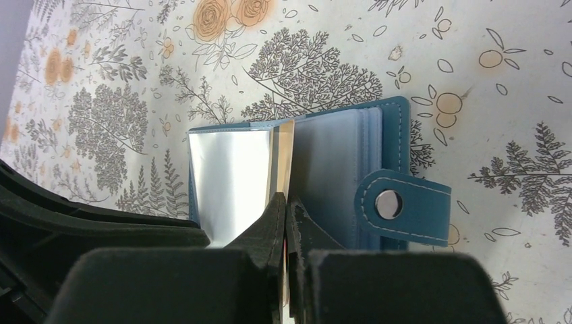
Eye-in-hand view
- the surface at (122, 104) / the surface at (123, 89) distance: 1.4 cm
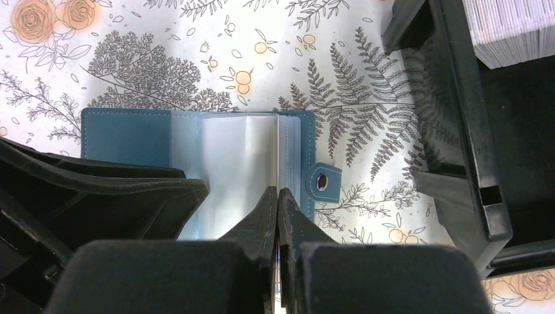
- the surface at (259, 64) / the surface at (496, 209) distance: 15.8 cm
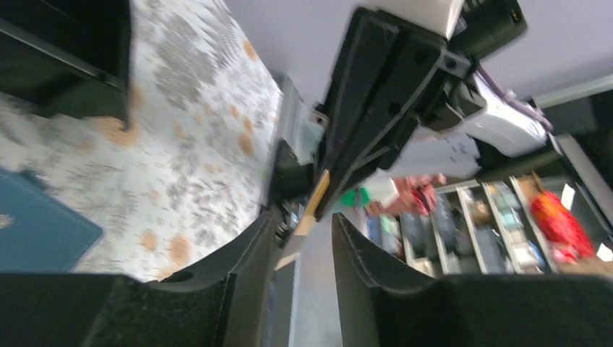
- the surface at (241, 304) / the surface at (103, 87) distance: 20.9 cm
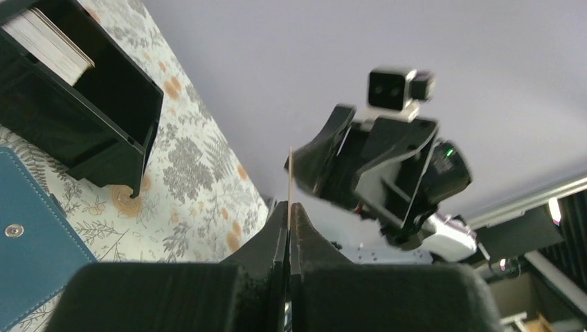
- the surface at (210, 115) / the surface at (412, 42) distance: 48.5 cm
